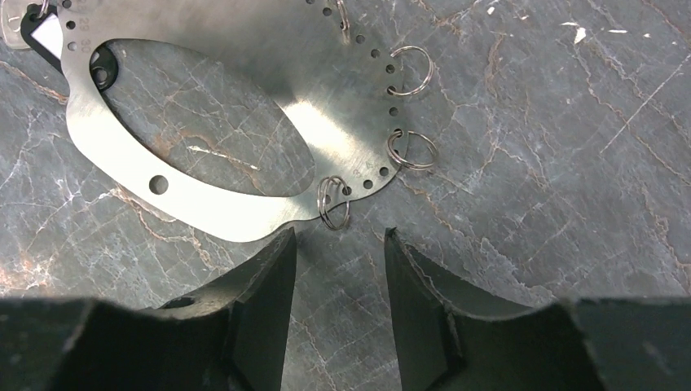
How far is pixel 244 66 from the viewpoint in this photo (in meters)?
0.160

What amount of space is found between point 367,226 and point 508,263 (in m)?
0.065

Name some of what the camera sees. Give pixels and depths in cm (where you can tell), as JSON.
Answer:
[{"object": "split ring", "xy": [333, 202]}, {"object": "black-headed key", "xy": [41, 34], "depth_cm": 15.9}]

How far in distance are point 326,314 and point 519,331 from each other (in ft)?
0.414

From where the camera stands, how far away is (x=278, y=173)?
0.158m

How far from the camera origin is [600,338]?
1.21 inches

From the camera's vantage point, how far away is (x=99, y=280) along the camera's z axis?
15.6cm

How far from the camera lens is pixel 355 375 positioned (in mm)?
154

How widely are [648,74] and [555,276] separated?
10.2cm

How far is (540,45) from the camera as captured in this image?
0.525 ft

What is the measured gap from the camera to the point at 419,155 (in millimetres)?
158

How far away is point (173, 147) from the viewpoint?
0.521 feet

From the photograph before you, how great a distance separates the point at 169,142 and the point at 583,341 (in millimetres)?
167

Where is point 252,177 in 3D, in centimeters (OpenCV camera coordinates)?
(-4.1, -0.9, 15.8)

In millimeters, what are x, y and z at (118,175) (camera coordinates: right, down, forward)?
(-101, -9, 156)
